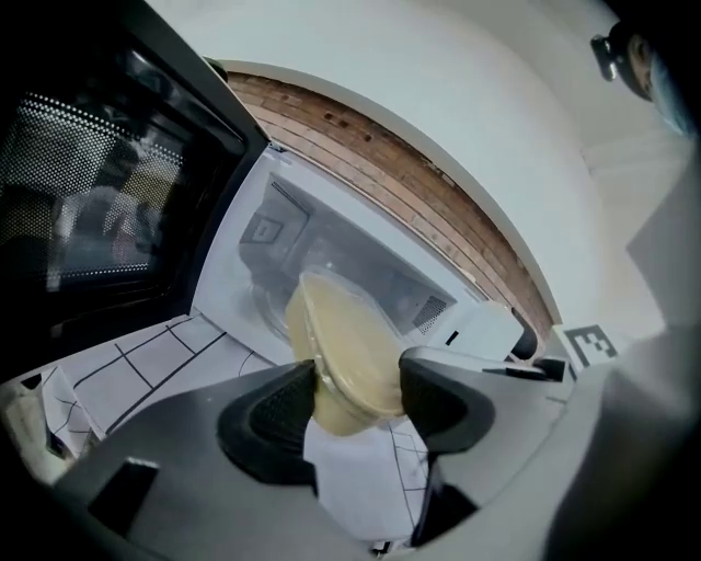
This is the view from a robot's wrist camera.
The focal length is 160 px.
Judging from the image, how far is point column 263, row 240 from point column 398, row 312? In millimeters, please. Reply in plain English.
In the real scene, point column 263, row 240 and point column 398, row 312 are separated by 313 mm, point to point.
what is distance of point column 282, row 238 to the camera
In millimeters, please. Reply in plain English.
Point column 282, row 238 is at a depth of 381 mm.
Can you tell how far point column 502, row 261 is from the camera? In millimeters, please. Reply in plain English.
Relative to the camera, point column 502, row 261 sits at a depth of 669 mm.
